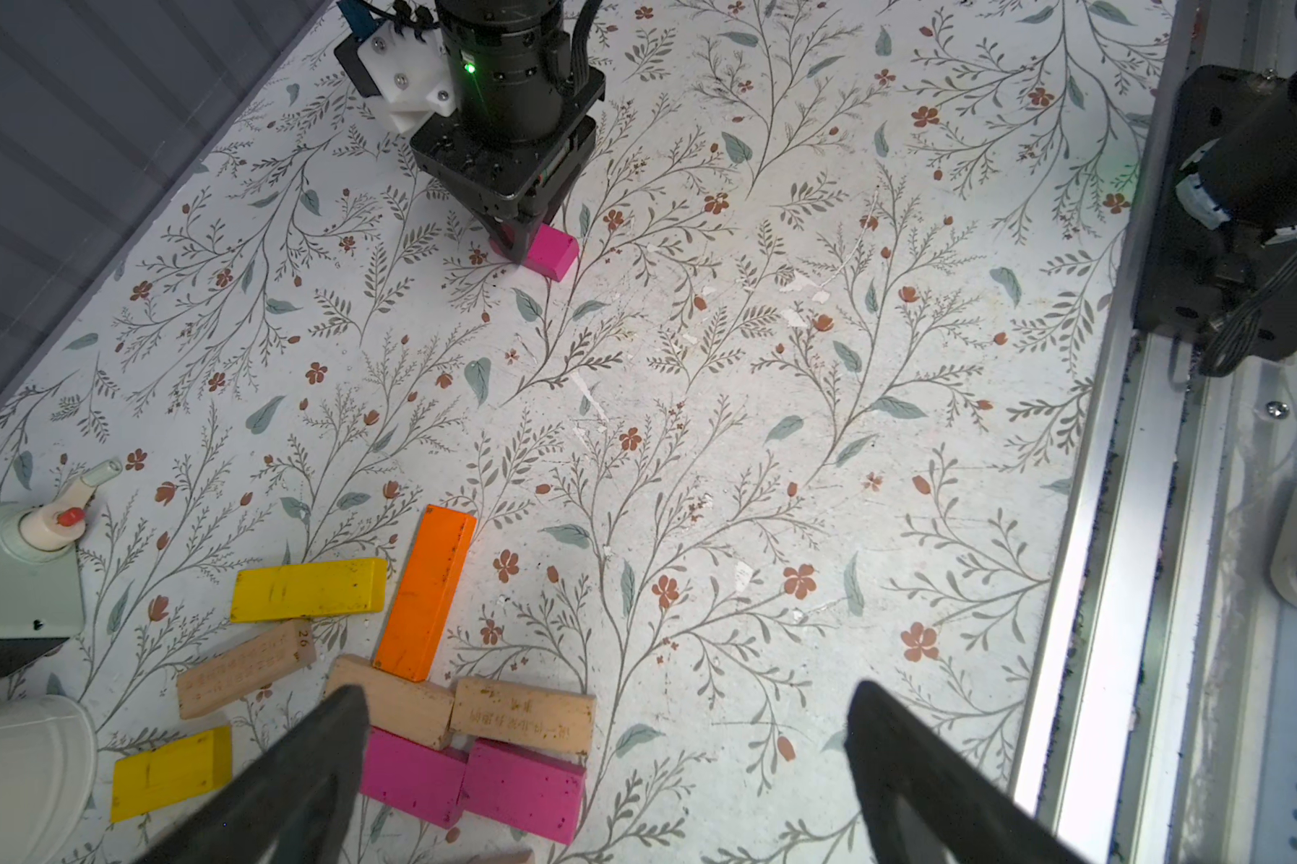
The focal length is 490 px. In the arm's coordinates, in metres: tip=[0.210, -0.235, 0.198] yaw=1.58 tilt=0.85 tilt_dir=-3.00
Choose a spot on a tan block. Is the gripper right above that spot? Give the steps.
Tan block: pixel (398, 701)
Where the gripper would land: (653, 659)
Error right in the picture ≈ -0.137 m
Error up in the picture ≈ -0.020 m
Picture right, in the arm's axes = (cos(yaw), sin(yaw)) = (cos(1.58), sin(1.58)) = (-0.009, 1.000)
Picture up, in the arm's axes = (-sin(yaw), cos(yaw)) = (-1.000, -0.009)
Move = error right × picture right + error up × picture up = -0.137 × (-0.009, 1.000) + (-0.020) × (-1.000, -0.009) = (0.021, -0.137) m
Goal = tip + move = (0.210, -0.235) + (0.021, -0.137) = (0.231, -0.372) m
Distance to move = √(0.021² + (-0.137)²) = 0.139 m
Lined up (within 0.02 m)? 0.139 ≥ 0.02, so no
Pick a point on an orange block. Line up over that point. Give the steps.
Orange block: pixel (427, 594)
Where the gripper would land: (653, 659)
Error right in the picture ≈ -0.127 m
Error up in the picture ≈ 0.031 m
Picture right, in the arm's axes = (cos(yaw), sin(yaw)) = (cos(1.58), sin(1.58)) = (-0.009, 1.000)
Picture up, in the arm's axes = (-sin(yaw), cos(yaw)) = (-1.000, -0.009)
Move = error right × picture right + error up × picture up = -0.127 × (-0.009, 1.000) + 0.031 × (-1.000, -0.009) = (-0.030, -0.127) m
Goal = tip + move = (0.210, -0.235) + (-0.030, -0.127) = (0.180, -0.362) m
Distance to move = √((-0.030)² + (-0.127)²) = 0.130 m
Already lined up (within 0.02 m)? 0.130 ≥ 0.02, so no
